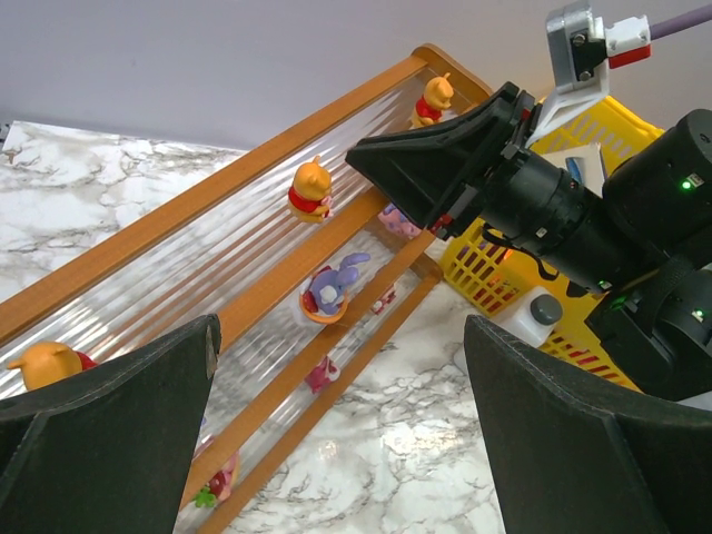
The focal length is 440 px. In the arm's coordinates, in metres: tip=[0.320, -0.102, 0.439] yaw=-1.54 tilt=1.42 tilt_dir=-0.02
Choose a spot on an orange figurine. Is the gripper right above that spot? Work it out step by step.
Orange figurine: at (434, 102)
Going straight down, the gripper lands at: (243, 470)
Gap right in the picture ~ 0.106 m
Gap up in the picture ~ 0.268 m
Picture right, in the arm's axes = (cos(yaw), sin(yaw)) = (cos(-1.54), sin(-1.54)) = (0.031, -1.000)
Picture up, in the arm's axes = (-sin(yaw), cos(yaw)) = (1.000, 0.031)
Move = gap right * picture right + gap up * picture up = 0.106 * (0.031, -1.000) + 0.268 * (1.000, 0.031) = (0.271, -0.098) m
Target = tip + move = (0.320, -0.102) + (0.271, -0.098) = (0.591, -0.200) m
Distance to move = sqrt(0.271**2 + (-0.098)**2) = 0.288 m
Lined up (within 0.02 m)? 0.288 >= 0.02, so no
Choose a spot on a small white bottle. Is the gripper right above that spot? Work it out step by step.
Small white bottle: at (530, 319)
Going straight down, the gripper lands at: (243, 470)
Gap right in the picture ~ 0.292 m
Gap up in the picture ~ 0.151 m
Picture right, in the arm's axes = (cos(yaw), sin(yaw)) = (cos(-1.54), sin(-1.54)) = (0.031, -1.000)
Picture up, in the arm's axes = (-sin(yaw), cos(yaw)) = (1.000, 0.031)
Move = gap right * picture right + gap up * picture up = 0.292 * (0.031, -1.000) + 0.151 * (1.000, 0.031) = (0.160, -0.287) m
Target = tip + move = (0.320, -0.102) + (0.160, -0.287) = (0.480, -0.389) m
Distance to move = sqrt(0.160**2 + (-0.287)**2) = 0.329 m
Lined up (within 0.02 m)? 0.329 >= 0.02, so no
